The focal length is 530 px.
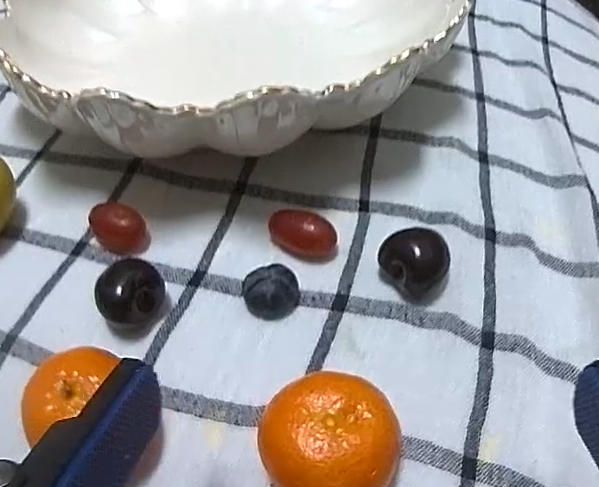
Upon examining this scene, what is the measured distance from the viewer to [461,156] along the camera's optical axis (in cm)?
26.0

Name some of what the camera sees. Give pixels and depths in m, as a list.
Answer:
- mandarin (330,442): 0.144 m

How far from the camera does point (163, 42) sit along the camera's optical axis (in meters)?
0.325

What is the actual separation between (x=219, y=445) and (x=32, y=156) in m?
0.191

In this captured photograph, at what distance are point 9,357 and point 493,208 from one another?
0.224 metres

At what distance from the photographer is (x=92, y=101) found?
0.620 ft

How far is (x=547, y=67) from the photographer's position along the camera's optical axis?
12.40 inches

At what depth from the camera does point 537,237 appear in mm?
225

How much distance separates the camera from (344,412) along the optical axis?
0.149m

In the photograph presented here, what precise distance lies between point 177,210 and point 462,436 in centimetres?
15.7

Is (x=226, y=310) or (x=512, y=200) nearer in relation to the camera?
(x=226, y=310)

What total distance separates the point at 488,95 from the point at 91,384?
262 mm

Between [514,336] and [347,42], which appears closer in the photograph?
[514,336]

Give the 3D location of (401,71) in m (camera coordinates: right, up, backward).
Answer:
(0.041, 0.070, -0.207)

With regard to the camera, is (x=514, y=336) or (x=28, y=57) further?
(x=28, y=57)

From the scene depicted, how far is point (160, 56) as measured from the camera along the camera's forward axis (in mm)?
315

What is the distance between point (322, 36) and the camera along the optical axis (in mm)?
327

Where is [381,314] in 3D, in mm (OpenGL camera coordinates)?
(32, -28, -207)
